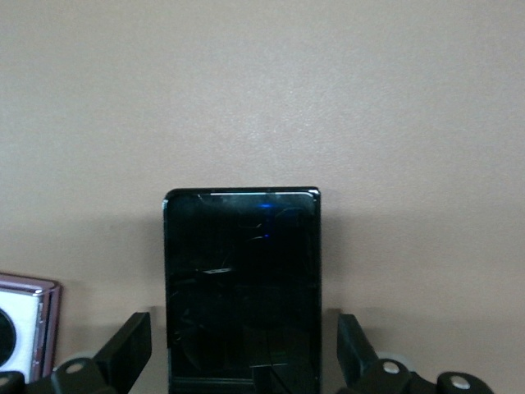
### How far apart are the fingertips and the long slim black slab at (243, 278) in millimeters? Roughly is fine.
37 mm

